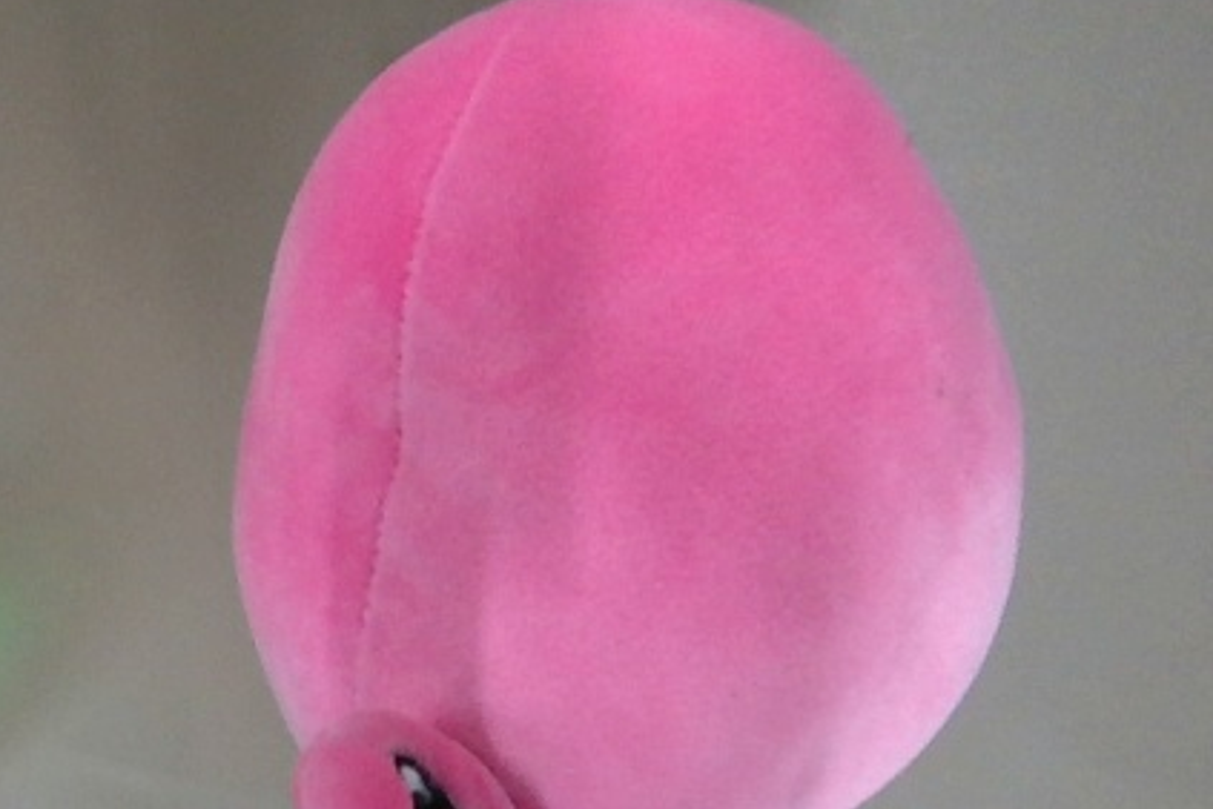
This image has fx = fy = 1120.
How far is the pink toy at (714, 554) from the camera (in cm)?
17.5
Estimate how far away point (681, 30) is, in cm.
17.6
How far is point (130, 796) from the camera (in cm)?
84.1
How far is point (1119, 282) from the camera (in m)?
0.43
